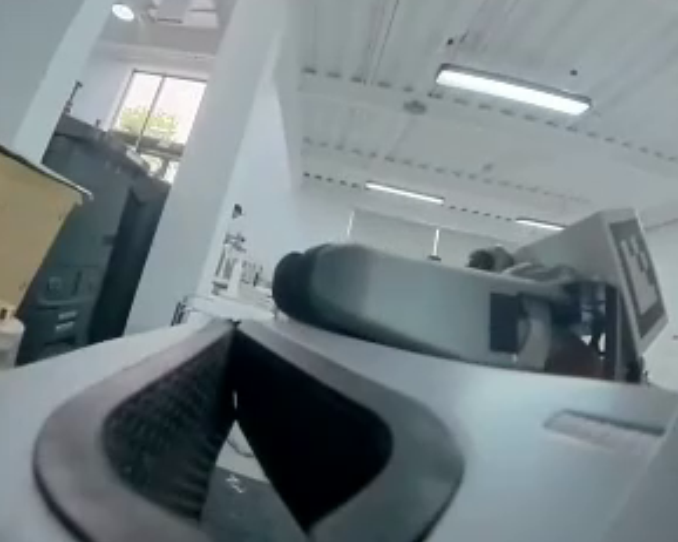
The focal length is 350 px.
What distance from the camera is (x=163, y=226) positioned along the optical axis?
1.335 metres

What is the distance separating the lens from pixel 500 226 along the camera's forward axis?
197.58 inches

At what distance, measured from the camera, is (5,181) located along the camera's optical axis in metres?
0.286

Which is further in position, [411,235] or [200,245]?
[411,235]

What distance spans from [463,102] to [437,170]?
140.4 centimetres

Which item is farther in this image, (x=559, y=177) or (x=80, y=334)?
(x=559, y=177)

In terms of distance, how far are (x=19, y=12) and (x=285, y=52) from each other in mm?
2270

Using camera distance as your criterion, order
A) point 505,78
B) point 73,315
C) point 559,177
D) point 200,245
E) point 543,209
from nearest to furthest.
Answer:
1. point 73,315
2. point 200,245
3. point 505,78
4. point 559,177
5. point 543,209

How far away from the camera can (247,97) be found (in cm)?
136.2

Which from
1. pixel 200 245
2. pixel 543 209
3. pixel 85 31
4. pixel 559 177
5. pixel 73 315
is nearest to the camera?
pixel 85 31

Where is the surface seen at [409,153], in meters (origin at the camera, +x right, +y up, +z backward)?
(0.937, 1.428, -4.434)

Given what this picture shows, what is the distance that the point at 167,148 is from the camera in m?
4.258

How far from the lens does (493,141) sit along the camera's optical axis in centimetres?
371.5

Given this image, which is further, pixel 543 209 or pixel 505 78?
pixel 543 209

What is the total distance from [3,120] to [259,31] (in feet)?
4.251

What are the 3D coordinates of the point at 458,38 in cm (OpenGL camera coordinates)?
(98.3, 160.6, -227.8)

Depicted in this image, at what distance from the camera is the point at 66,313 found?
96.5 centimetres

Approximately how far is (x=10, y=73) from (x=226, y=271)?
2.453 meters

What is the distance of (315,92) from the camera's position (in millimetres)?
3104

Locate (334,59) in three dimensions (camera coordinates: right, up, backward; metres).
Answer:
(0.041, 1.834, -2.800)

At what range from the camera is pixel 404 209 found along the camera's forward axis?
194.07 inches

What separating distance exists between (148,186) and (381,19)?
2046 millimetres

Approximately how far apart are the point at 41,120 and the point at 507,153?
171.66 inches
